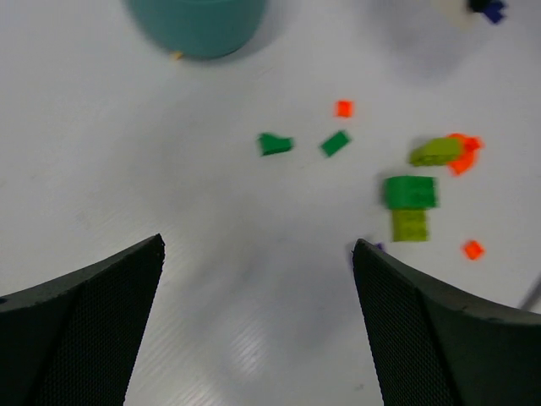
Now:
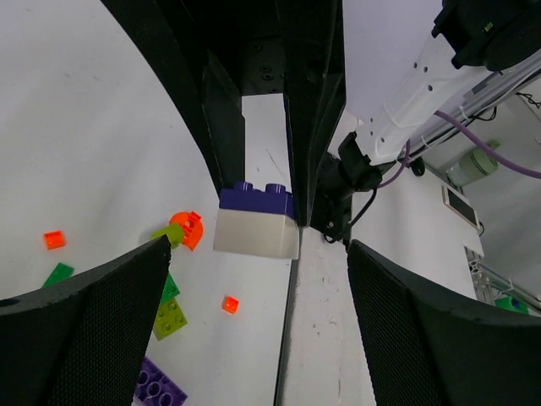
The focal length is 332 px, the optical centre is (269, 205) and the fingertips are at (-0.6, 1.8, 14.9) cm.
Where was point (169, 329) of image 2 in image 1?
[411, 236]
